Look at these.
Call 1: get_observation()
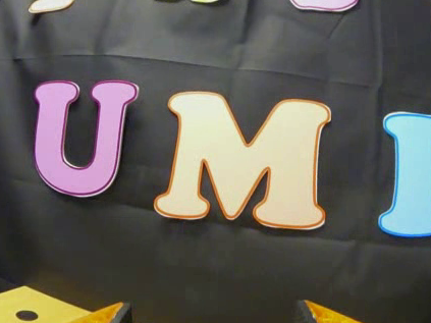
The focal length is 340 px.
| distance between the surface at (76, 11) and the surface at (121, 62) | 0.31 m |
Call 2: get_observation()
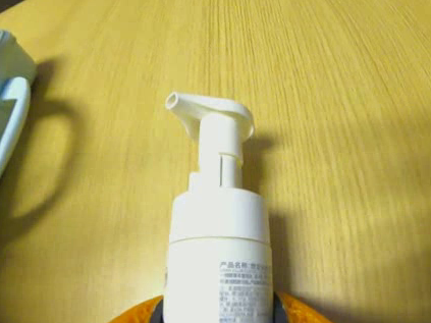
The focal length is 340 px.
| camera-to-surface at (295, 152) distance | 0.20 m |
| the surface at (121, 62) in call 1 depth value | 0.79 m |
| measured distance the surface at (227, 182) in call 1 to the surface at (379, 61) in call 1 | 0.51 m |
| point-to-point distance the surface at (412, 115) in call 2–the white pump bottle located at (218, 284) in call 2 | 0.17 m |
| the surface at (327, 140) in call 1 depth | 0.71 m |
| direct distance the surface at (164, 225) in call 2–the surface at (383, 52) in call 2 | 0.22 m |
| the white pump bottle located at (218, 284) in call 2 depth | 0.11 m |
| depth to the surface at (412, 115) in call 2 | 0.19 m |
